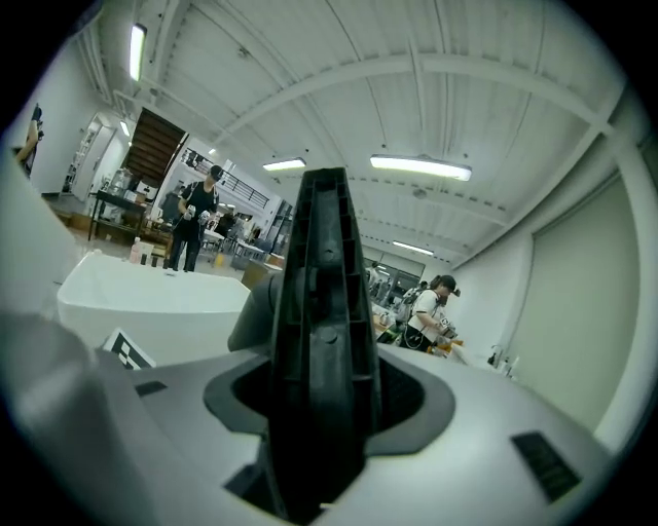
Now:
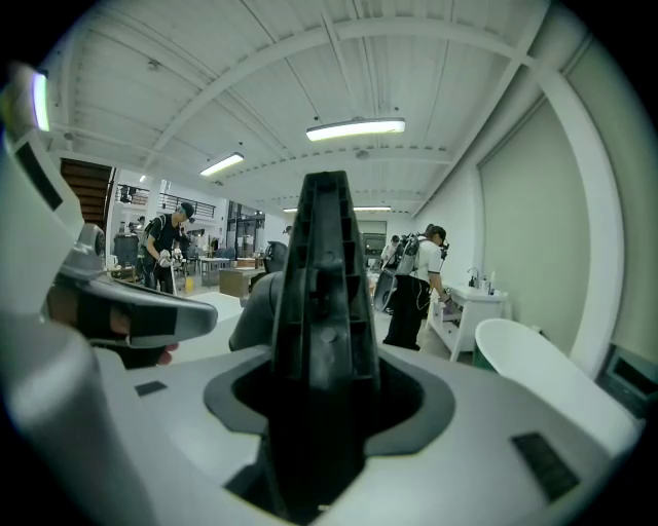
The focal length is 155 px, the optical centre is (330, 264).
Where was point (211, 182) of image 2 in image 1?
[271, 177]
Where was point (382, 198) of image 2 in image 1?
[428, 242]
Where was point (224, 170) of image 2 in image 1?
[285, 170]
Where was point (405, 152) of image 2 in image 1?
[463, 202]
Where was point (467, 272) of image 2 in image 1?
[490, 348]
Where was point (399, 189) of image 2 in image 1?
[447, 237]
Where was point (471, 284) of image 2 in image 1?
[490, 361]
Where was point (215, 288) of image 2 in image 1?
[240, 273]
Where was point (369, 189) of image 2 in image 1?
[417, 229]
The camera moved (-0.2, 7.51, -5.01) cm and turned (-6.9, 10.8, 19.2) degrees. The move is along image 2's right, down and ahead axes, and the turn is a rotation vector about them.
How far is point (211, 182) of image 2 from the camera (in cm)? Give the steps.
Same point in image 1: (271, 177)
Lens distortion: too large to triangulate
Estimated depth ≈ 330.6 cm
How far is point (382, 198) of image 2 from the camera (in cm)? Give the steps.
Same point in image 1: (428, 242)
Lens distortion: too large to triangulate
Estimated depth ≈ 415.6 cm
